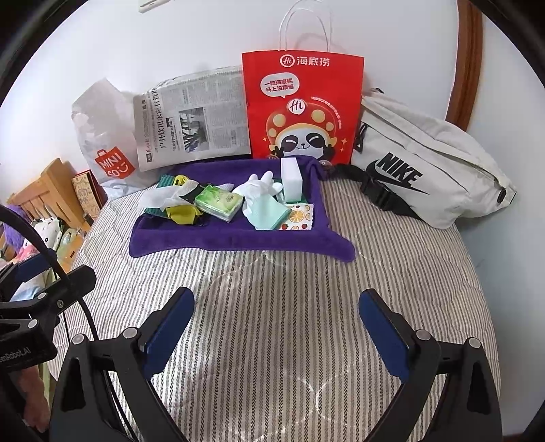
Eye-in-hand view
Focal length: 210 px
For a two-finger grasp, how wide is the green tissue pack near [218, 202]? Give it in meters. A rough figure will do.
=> 0.05 meters.
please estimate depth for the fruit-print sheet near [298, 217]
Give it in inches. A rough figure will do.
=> 14 inches.
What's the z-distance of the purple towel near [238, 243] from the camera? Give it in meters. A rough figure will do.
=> 0.33 meters.
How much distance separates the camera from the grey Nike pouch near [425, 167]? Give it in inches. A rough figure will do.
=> 12 inches.
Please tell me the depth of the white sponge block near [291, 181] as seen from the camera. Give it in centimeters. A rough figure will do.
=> 36 centimeters.
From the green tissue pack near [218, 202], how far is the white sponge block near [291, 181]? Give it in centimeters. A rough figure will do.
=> 13 centimeters.
